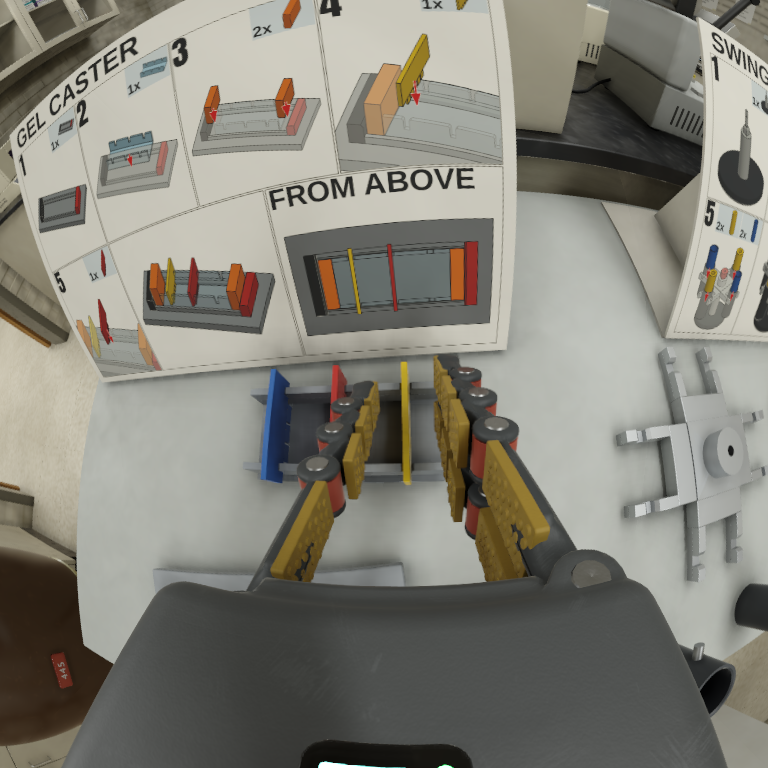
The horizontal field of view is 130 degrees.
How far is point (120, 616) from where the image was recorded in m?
0.203

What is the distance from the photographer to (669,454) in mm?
200

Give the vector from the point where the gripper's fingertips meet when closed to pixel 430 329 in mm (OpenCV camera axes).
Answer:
(23, -53, 78)

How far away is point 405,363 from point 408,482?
2.94 inches

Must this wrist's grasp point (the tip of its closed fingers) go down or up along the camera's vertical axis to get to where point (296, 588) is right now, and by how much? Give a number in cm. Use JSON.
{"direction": "down", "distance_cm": 2.3}

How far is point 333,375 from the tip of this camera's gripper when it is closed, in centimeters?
7.0

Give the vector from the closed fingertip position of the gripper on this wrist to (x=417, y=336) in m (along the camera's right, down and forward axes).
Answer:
(0.014, -0.049, 0.082)

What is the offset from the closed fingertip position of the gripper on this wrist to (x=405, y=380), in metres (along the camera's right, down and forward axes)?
(0.002, -0.015, 0.044)

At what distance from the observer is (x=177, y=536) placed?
0.231 meters

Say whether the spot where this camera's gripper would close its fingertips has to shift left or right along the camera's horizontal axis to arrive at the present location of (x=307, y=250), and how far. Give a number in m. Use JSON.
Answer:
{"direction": "left", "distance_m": 0.062}

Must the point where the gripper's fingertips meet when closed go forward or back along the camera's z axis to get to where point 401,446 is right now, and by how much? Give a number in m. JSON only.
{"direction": "forward", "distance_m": 0.070}

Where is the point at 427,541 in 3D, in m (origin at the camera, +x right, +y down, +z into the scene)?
(0.030, 0.109, 0.215)

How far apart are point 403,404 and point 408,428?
15 mm

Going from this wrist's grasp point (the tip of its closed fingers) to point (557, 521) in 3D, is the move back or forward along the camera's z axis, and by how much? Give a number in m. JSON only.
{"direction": "back", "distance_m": 0.104}

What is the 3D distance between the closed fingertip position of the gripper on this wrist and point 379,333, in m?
0.097

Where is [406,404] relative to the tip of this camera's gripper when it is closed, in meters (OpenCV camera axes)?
(0.003, -0.001, 0.039)

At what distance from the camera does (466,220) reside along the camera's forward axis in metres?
0.194

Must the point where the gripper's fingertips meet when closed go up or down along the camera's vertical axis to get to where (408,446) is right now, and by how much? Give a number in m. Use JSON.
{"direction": "down", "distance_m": 0.024}

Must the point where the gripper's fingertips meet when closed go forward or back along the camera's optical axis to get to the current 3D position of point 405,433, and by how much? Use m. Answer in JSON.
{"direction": "forward", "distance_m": 0.032}
